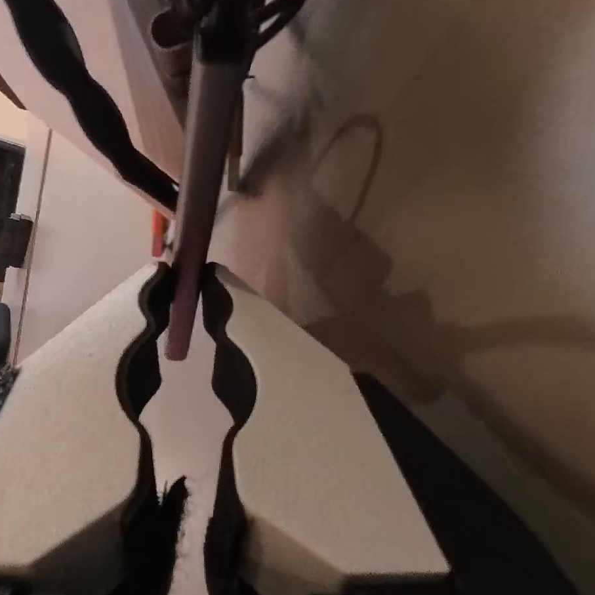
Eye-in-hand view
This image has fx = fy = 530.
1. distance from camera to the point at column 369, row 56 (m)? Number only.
0.159
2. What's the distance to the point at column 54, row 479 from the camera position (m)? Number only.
0.067
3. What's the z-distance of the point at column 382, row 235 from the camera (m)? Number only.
0.141
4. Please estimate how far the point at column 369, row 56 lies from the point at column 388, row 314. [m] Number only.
0.076
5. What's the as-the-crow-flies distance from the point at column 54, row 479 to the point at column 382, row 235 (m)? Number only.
0.099
